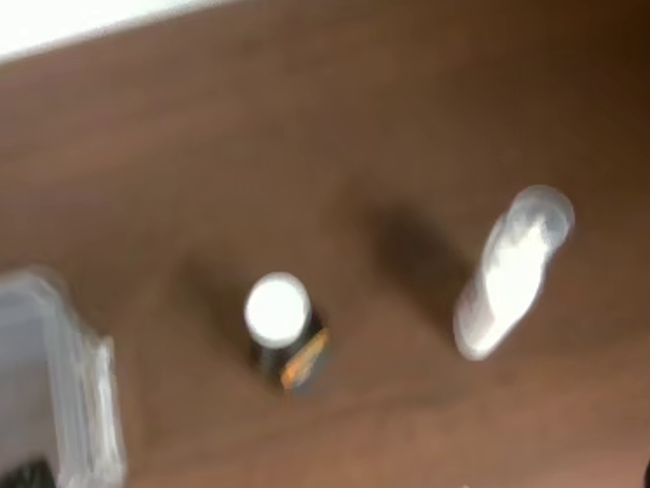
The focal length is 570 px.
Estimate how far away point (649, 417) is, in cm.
37.3
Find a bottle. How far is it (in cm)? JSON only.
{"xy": [497, 298], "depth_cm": 30.9}
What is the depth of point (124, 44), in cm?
52.2
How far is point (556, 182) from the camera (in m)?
0.446
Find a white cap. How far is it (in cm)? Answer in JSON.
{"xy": [276, 309], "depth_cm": 29.4}
